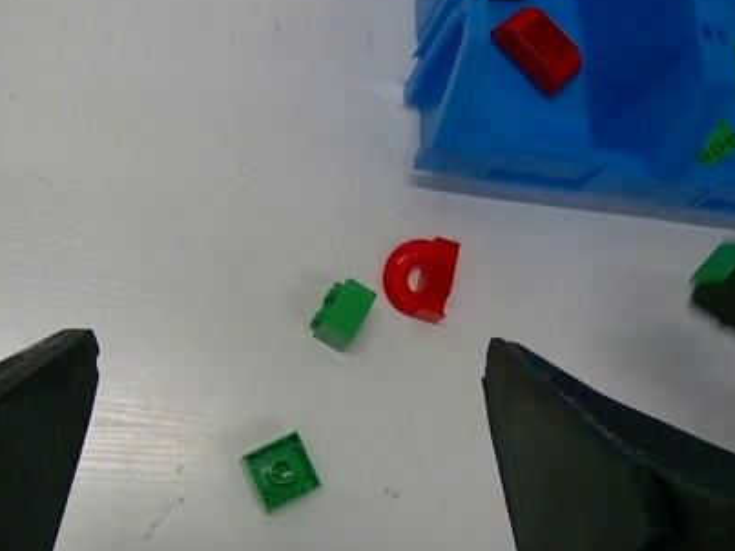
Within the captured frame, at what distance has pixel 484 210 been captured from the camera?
1.548 feet

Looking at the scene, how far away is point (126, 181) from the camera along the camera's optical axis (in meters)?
0.411

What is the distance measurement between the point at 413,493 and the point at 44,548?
1.004 ft

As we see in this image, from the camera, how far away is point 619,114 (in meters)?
0.485

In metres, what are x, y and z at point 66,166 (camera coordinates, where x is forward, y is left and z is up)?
(0.404, 0.175, 0.063)

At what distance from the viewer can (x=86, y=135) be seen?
41.2 centimetres

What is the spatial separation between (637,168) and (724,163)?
0.438 ft

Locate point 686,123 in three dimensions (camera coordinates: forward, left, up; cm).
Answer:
(42.5, -18.4, 8.8)

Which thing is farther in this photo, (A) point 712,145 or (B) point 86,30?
(A) point 712,145

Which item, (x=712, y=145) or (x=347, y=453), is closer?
(x=347, y=453)

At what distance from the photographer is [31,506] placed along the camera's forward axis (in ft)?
0.374

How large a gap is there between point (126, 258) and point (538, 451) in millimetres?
329

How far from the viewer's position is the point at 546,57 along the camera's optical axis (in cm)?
49.8

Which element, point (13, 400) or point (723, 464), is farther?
point (13, 400)

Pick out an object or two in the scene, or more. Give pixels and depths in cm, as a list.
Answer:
- reds (537, 48): 49.8 cm

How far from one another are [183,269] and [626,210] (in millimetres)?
301

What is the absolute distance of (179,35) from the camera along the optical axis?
0.449m

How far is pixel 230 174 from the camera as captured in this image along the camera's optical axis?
43.0 centimetres
